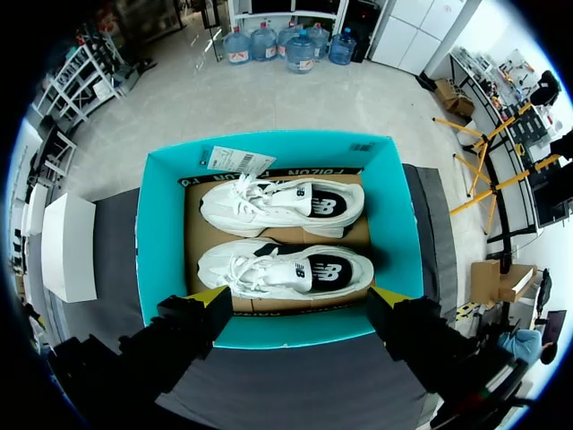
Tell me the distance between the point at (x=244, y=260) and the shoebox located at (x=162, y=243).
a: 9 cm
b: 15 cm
b
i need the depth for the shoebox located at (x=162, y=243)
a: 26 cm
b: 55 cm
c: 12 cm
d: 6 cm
a
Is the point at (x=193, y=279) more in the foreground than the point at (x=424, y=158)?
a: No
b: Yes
b
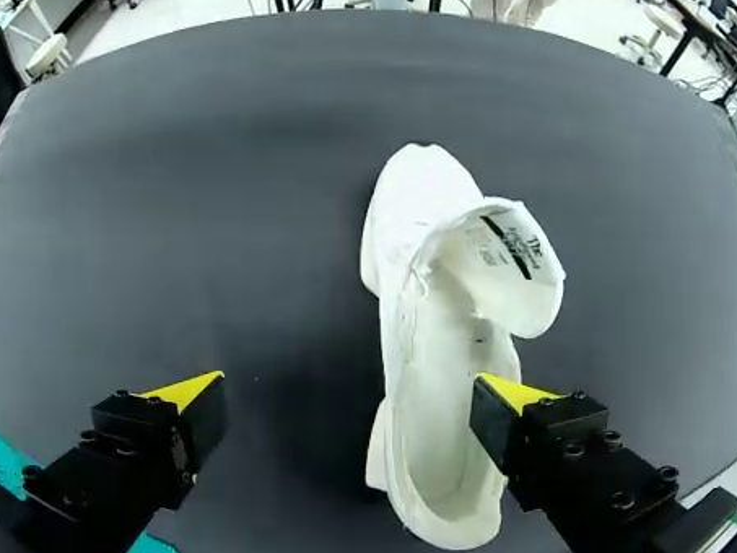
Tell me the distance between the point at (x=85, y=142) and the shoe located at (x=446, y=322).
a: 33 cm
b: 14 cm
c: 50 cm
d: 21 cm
c
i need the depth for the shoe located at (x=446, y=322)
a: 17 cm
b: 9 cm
a
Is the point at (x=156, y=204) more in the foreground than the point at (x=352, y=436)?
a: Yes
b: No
b
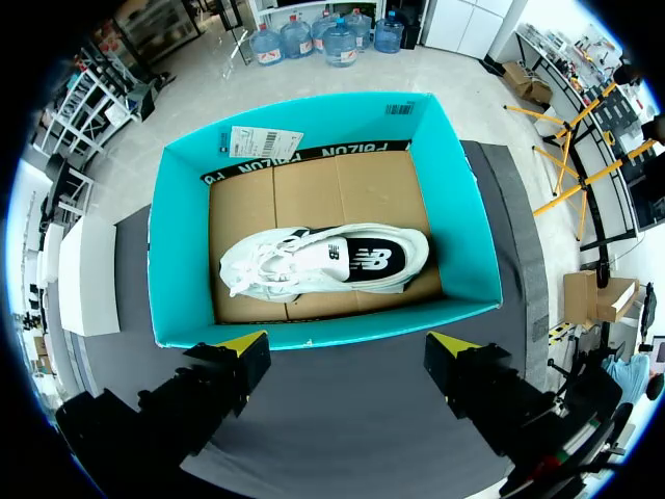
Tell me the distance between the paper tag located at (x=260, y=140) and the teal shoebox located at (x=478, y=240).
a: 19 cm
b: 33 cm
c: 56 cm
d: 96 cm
b
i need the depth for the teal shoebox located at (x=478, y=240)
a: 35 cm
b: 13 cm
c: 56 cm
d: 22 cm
d
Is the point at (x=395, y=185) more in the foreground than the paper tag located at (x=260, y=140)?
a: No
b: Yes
a
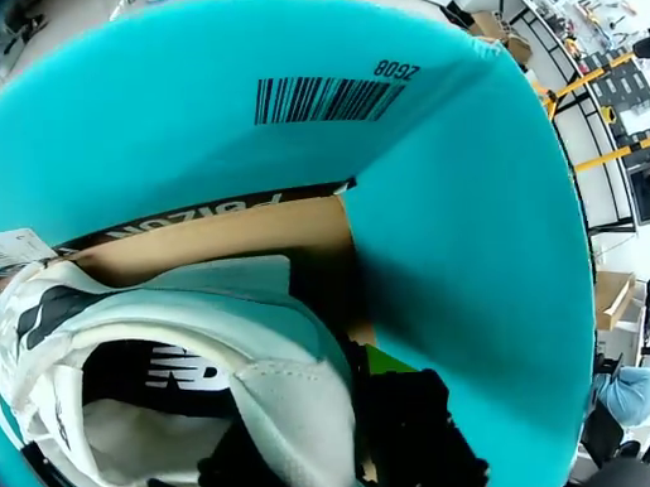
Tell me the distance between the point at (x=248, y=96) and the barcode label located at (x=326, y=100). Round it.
2 cm
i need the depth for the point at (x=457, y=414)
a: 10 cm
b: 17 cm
a
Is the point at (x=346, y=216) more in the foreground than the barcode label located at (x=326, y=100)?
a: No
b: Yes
a
